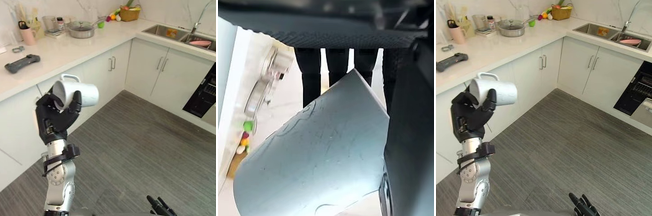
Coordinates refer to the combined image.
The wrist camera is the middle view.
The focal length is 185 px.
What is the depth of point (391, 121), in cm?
6.2
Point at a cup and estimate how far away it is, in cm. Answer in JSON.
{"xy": [320, 171], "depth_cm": 8.9}
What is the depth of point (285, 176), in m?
0.093
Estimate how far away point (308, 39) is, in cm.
7.1
